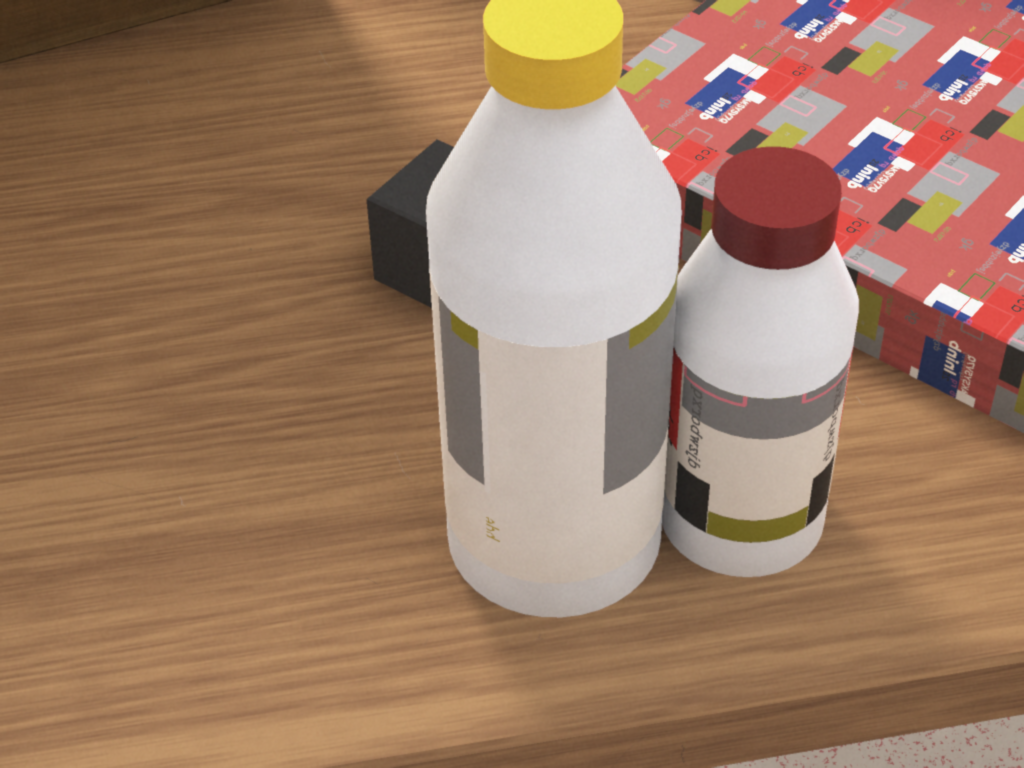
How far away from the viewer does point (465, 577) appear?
51.0 cm

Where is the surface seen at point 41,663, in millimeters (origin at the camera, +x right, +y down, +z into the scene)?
(-125, 74, 494)

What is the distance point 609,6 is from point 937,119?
0.228 meters

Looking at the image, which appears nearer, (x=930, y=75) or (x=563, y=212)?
(x=563, y=212)

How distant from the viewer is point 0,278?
1.965ft

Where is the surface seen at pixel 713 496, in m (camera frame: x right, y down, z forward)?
(0.053, 0.030, 0.489)

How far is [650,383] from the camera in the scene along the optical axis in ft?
1.481

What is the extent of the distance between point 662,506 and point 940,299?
0.107m

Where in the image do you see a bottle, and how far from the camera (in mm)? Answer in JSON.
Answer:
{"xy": [553, 318], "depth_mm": 420}

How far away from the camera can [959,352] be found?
0.541m

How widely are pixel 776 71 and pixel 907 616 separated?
0.204 m

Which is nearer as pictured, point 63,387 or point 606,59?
point 606,59

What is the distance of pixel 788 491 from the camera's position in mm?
486

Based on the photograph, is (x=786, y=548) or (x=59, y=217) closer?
(x=786, y=548)

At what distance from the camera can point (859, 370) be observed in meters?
0.564

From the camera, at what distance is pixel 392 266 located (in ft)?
1.914

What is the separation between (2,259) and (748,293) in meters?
0.276

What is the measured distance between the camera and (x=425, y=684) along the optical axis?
48.7 cm
